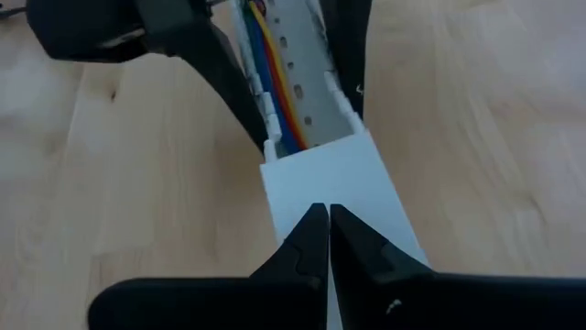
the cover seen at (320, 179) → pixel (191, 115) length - 128mm
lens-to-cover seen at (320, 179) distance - 142mm
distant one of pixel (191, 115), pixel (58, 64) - pixel (58, 64)
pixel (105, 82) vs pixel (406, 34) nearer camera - pixel (406, 34)
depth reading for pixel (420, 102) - 185mm
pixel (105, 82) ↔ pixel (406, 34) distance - 249mm
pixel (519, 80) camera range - 177mm
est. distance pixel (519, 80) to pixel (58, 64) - 379mm
